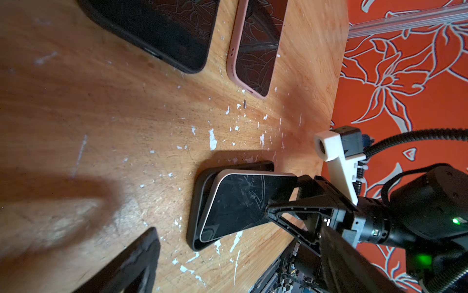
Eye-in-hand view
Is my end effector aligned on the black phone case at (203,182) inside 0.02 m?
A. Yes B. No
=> B. No
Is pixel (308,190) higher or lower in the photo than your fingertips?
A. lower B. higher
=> B. higher
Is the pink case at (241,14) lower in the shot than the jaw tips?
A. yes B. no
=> B. no
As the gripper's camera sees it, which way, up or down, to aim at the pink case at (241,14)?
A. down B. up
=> B. up
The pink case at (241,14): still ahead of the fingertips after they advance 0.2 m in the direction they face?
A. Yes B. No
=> B. No
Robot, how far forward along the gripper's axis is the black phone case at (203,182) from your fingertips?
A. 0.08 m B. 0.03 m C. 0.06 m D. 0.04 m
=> C. 0.06 m
